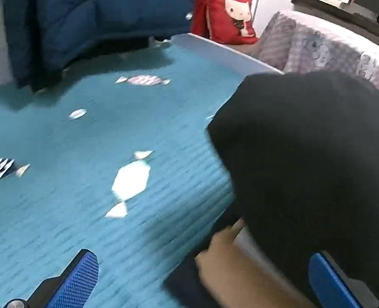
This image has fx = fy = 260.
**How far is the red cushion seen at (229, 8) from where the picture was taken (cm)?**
119.0 centimetres.

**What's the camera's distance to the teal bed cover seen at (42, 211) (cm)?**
43.0 centimetres.

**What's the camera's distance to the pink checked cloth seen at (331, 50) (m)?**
0.673 metres.

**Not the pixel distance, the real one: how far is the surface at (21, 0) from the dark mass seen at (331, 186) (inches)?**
27.3 inches.

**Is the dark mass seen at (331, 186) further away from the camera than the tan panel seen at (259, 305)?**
Nope.

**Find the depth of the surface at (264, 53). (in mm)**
888 millimetres.

